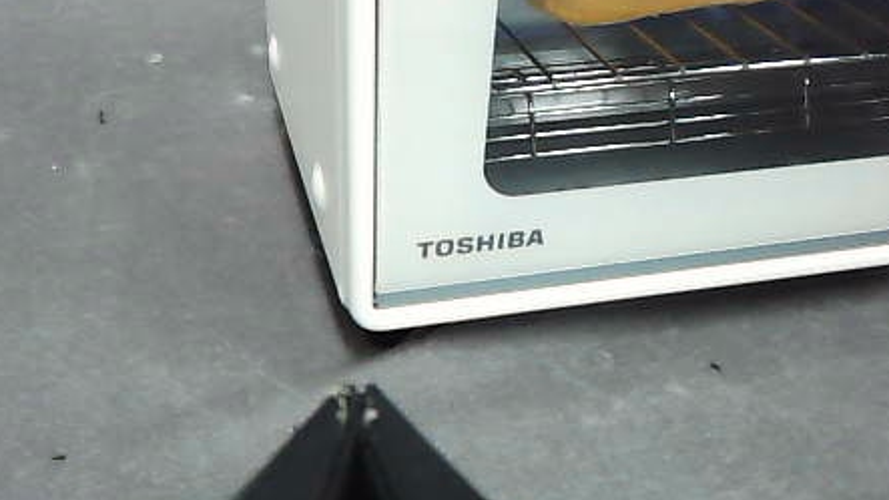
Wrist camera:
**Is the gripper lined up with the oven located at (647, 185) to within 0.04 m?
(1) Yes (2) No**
2

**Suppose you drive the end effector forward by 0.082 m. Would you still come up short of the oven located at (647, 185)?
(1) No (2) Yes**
2

